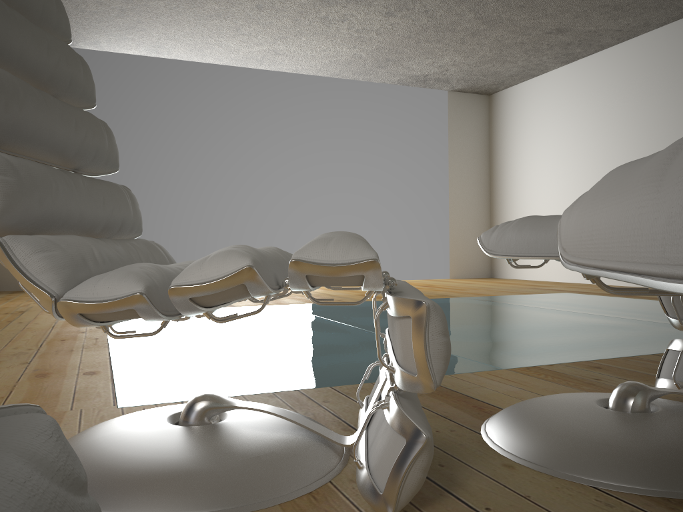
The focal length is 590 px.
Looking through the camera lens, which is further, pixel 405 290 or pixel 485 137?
pixel 485 137

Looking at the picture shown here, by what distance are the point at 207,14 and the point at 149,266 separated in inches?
189

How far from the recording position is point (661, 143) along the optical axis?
5.53 metres

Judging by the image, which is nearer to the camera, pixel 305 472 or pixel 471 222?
pixel 305 472

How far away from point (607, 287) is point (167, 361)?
5.68ft

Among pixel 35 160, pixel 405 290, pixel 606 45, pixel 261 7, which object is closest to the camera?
pixel 405 290

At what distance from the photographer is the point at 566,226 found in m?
0.56

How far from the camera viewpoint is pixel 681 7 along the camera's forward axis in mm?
5083

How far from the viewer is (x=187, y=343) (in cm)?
238

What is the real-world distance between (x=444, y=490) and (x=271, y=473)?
264 mm

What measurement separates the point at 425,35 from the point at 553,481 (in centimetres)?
536

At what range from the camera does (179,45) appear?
19.5 feet

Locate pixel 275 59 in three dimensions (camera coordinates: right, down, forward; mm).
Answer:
(-719, -1937, 6409)

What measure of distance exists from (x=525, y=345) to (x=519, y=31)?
4245 mm

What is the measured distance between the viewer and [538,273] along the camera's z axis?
7060 mm

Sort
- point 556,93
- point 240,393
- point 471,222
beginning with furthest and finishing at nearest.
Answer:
point 471,222, point 556,93, point 240,393

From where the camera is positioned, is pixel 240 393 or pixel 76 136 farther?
pixel 240 393

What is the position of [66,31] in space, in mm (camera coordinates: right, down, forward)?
(-625, -470, 1343)

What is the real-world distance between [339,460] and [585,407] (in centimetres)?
49

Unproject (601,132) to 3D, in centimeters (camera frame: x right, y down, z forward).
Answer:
(272, -111, 618)

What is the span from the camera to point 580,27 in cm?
554

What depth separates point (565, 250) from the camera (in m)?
0.55

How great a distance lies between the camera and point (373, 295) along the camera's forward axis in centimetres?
493
